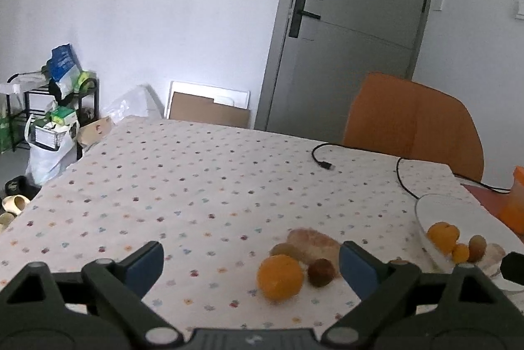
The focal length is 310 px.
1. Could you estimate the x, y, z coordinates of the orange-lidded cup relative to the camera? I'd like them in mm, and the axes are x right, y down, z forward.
[485, 48, 411]
